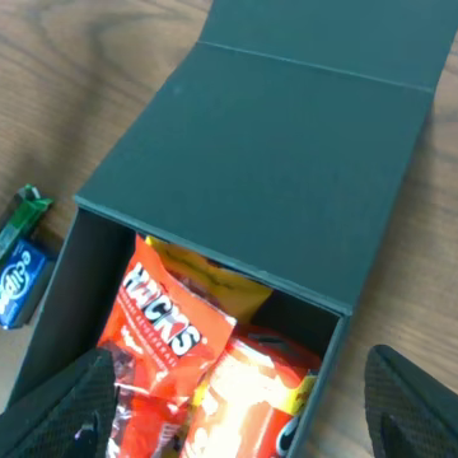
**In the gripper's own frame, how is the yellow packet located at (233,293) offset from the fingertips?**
In the end effector's frame, the offset from the fingertips to the yellow packet located at (233,293) is 0.2 cm to the left, 9.8 cm down and 18.1 cm forward.

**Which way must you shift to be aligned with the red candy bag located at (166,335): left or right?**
Hmm, left.

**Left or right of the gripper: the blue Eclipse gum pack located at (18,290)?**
I'd say left.

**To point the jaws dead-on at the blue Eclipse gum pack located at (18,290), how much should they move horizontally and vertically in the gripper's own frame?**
Go 19.5 cm to the left and 13.4 cm down.

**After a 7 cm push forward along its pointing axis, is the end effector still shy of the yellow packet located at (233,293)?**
yes

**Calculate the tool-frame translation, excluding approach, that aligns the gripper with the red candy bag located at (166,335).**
To line the gripper up with the red candy bag located at (166,335) in its own frame, it should move 4.6 cm to the left and 10.7 cm down.

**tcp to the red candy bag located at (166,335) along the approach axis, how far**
14.6 cm more.

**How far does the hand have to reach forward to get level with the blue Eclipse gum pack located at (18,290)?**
23.8 cm or so.

